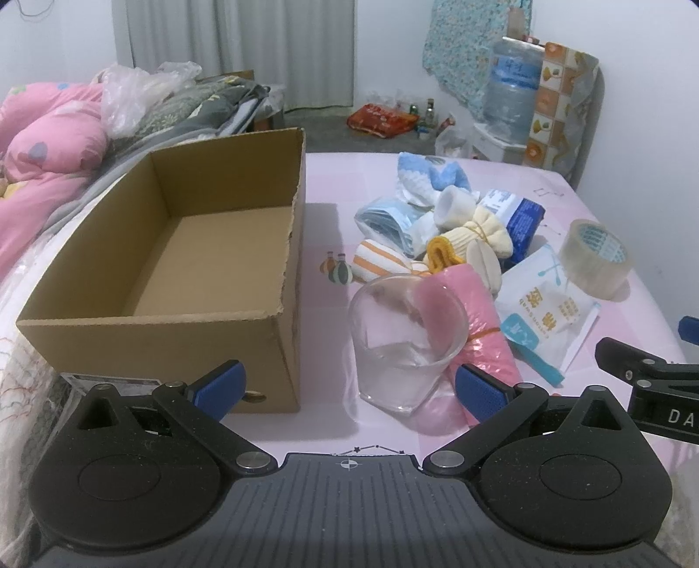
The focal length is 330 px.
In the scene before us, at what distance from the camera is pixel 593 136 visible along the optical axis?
2.551 ft

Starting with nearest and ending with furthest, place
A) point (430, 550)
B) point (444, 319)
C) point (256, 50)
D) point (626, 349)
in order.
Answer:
point (430, 550) < point (626, 349) < point (444, 319) < point (256, 50)

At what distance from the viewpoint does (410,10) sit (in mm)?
1778

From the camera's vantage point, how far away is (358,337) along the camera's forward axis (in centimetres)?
19.3

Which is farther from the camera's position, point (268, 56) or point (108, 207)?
point (268, 56)

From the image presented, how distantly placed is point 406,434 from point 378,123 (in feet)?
6.794

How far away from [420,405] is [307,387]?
0.089 metres

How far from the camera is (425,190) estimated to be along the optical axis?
1.153 ft

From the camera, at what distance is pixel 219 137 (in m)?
0.358

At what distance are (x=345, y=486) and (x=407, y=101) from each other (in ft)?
8.517

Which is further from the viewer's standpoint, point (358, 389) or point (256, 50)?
point (256, 50)

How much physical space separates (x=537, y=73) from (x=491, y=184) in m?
0.729

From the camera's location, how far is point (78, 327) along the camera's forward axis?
14.6 cm

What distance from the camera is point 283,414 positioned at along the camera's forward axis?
231mm

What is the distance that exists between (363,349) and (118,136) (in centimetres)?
72.6

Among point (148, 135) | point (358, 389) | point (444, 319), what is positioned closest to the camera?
point (444, 319)

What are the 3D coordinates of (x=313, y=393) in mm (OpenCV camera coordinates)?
(-29, 82, 244)

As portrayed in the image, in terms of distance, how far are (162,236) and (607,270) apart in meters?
0.563

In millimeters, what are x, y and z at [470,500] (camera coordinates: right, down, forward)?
(22, 38, 47)

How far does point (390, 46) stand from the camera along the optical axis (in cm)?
203.9

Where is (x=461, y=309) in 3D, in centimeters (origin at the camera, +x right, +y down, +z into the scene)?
(7.1, 1.4, 20.2)

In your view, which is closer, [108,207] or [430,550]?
[430,550]

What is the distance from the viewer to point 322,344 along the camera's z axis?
27.8 cm
